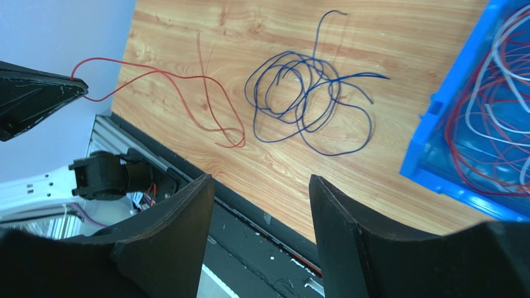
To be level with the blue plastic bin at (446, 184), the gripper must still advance 5.2 cm.
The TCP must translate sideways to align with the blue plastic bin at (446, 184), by 17.6 cm to the right.
